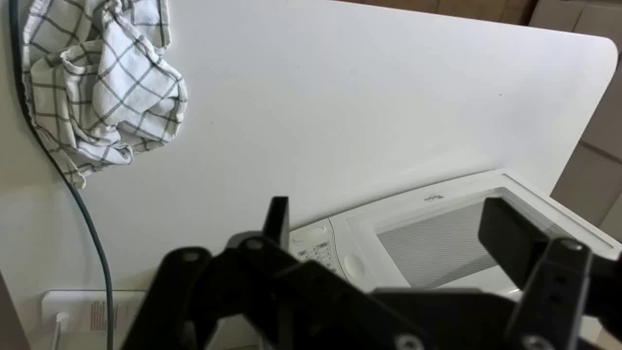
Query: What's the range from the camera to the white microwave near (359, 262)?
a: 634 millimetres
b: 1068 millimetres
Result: a
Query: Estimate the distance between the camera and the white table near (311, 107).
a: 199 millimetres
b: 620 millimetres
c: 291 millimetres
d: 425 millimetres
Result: b
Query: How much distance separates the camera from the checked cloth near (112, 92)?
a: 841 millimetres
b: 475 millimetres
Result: b
